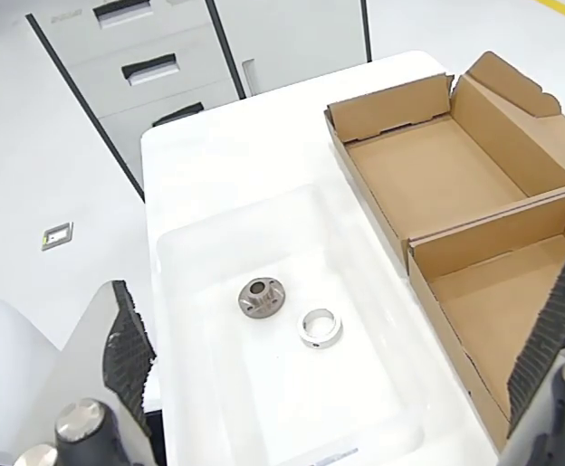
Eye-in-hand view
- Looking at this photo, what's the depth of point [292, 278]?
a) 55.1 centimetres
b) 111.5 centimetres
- a)
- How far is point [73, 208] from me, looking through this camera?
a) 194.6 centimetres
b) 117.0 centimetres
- a)
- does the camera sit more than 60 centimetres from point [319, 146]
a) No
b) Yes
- b)
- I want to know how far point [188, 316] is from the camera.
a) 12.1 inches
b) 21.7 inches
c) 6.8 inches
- b)
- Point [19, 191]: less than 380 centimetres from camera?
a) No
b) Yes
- b)
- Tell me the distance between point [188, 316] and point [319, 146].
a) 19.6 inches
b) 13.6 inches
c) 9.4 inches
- b)
